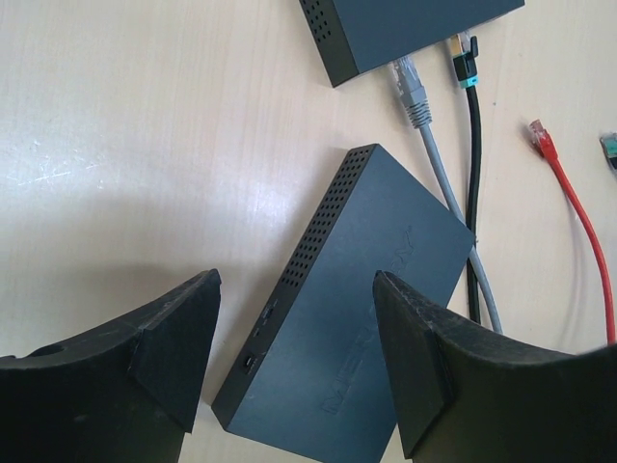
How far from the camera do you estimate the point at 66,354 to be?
7.0cm

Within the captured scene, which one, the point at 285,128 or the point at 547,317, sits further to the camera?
the point at 547,317

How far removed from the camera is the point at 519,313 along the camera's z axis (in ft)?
1.029

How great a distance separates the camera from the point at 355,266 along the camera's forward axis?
0.195m

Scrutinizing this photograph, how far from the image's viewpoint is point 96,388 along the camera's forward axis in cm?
6.5

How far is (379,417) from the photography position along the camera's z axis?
0.213 meters

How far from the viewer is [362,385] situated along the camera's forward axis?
0.204 m

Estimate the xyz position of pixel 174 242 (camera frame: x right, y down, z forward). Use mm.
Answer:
(-63, 3, 174)

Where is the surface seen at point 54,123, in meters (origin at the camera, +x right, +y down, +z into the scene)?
(-0.102, -0.045, 0.149)

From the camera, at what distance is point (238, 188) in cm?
18.8

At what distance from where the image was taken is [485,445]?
0.063 metres

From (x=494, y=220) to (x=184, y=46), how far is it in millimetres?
244

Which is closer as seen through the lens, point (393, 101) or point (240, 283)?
point (240, 283)

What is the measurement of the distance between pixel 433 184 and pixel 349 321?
0.389ft

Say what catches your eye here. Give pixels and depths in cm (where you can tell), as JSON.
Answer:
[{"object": "black cable", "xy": [471, 90]}, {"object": "switch", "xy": [333, 299], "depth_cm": 18.9}, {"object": "grey cable", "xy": [415, 96]}]

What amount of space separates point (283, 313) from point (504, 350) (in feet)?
0.397

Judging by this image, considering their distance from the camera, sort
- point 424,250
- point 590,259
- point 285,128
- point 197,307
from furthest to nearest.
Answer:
1. point 590,259
2. point 424,250
3. point 285,128
4. point 197,307

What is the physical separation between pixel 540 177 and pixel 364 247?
0.702ft
